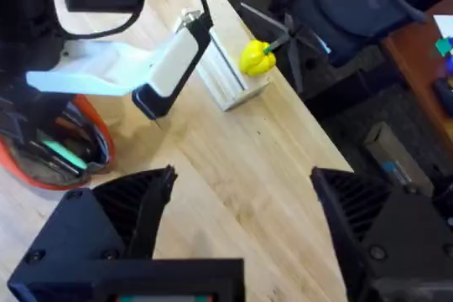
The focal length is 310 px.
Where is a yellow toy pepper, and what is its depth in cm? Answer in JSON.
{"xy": [257, 59], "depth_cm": 53.6}
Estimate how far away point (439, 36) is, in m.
1.61
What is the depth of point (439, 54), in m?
1.54
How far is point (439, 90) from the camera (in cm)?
134.7
